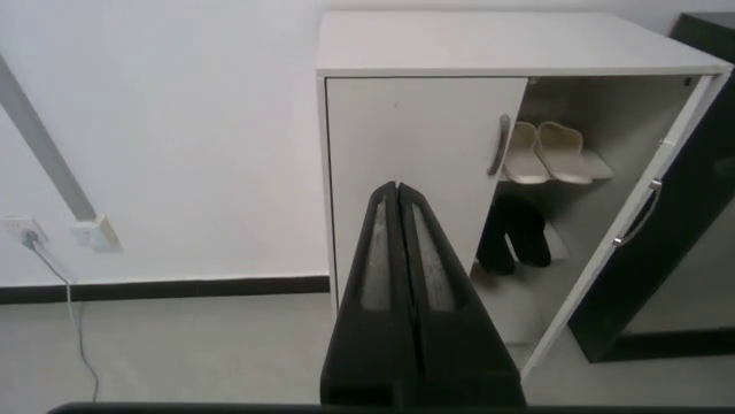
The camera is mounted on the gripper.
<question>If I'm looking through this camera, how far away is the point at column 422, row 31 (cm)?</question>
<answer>That's 56 centimeters.</answer>
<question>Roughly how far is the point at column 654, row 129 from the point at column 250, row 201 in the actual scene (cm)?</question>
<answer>Roughly 80 centimeters.</answer>
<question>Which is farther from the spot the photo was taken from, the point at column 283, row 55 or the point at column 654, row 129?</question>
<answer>The point at column 283, row 55, it's more distant.</answer>
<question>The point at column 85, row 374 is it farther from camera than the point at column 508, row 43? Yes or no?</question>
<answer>Yes.</answer>
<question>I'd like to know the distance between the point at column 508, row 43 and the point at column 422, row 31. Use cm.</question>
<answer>About 12 centimeters.</answer>
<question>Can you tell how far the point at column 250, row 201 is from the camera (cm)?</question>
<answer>The depth is 91 centimeters.</answer>
